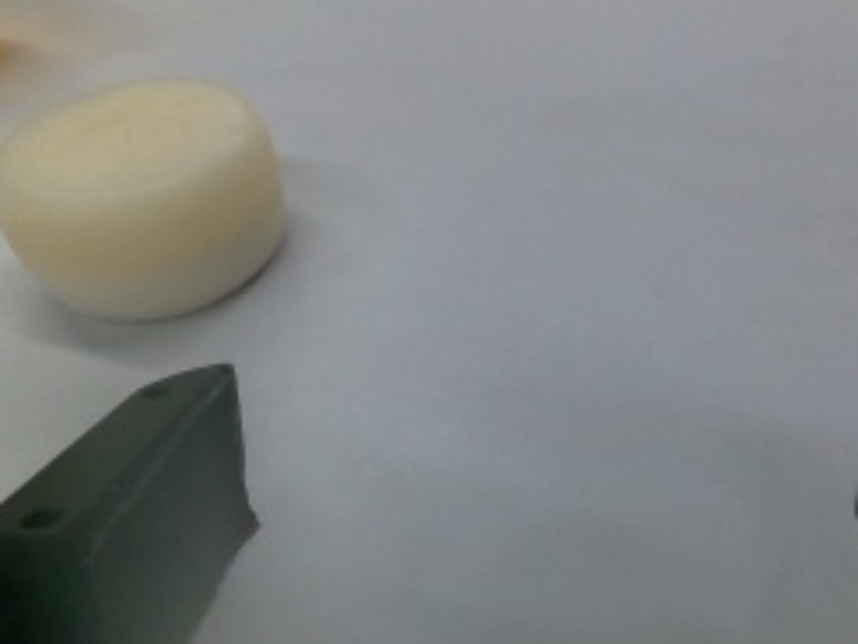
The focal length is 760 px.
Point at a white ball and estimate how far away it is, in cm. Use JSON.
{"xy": [138, 208], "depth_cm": 16.5}
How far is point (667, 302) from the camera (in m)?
0.187
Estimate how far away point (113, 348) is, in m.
0.183
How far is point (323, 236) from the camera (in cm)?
21.2
